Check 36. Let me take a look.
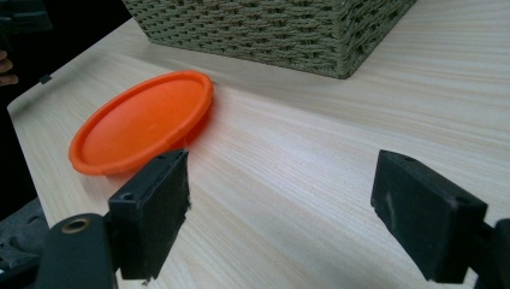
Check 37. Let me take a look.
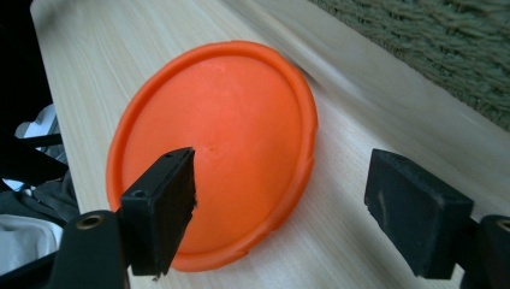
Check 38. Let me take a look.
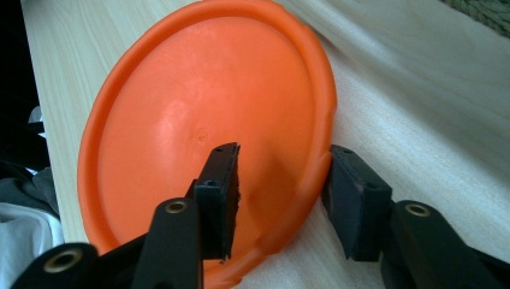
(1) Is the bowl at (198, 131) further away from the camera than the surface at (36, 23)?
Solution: nope
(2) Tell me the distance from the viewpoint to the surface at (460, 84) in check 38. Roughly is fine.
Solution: roughly 10cm
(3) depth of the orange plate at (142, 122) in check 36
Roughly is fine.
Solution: roughly 27cm
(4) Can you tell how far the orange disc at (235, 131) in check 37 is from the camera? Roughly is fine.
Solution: roughly 17cm
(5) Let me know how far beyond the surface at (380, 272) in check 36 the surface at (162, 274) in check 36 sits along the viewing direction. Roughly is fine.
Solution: roughly 4cm
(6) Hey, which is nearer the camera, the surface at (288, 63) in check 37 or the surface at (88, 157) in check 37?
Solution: the surface at (288, 63) in check 37
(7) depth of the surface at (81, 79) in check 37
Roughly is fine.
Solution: roughly 28cm
